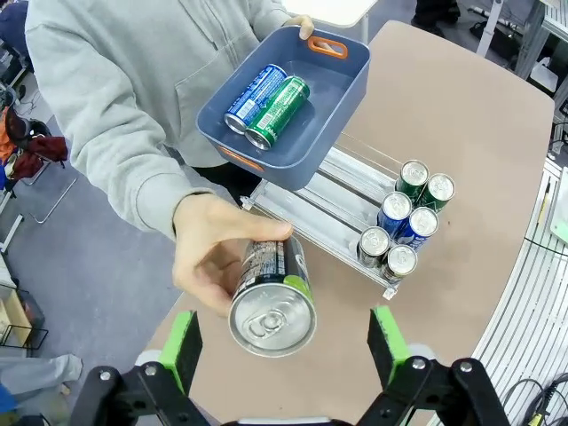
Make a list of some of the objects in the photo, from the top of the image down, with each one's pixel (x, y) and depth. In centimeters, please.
1. blue soda can: [243, 111]; 50.0 cm
2. green soda can: [266, 128]; 48.9 cm
3. green soda can: [413, 177]; 53.3 cm
4. green soda can: [440, 188]; 51.7 cm
5. metal can rack: [344, 198]; 68.6 cm
6. blue soda can: [396, 208]; 52.0 cm
7. blue soda can: [422, 223]; 50.5 cm

